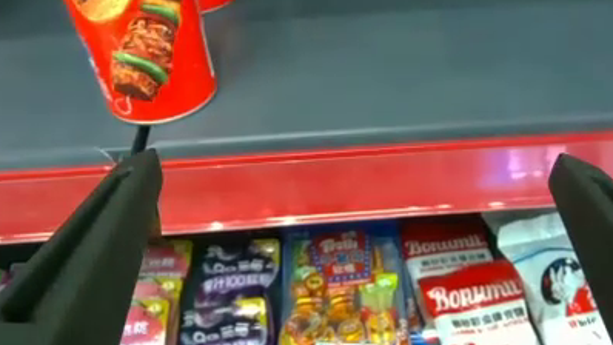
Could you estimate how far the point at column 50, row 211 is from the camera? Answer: roughly 25.9 cm
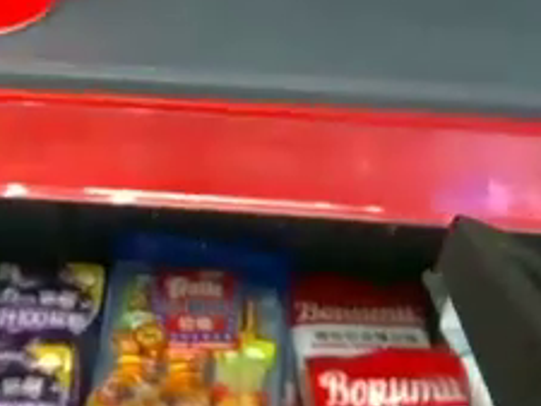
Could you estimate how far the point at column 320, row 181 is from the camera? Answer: roughly 28.9 cm
